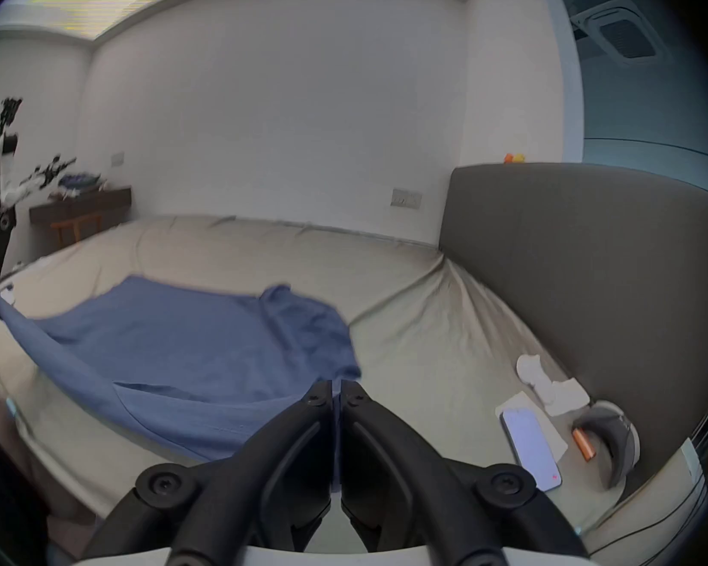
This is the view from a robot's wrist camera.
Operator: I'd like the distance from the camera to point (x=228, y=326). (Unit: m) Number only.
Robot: 0.444
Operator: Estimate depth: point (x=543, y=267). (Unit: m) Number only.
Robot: 0.566
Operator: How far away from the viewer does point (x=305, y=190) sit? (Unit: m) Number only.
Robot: 1.350
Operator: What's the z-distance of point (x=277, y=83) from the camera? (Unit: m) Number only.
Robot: 1.072
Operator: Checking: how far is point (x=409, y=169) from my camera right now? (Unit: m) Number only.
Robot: 1.311
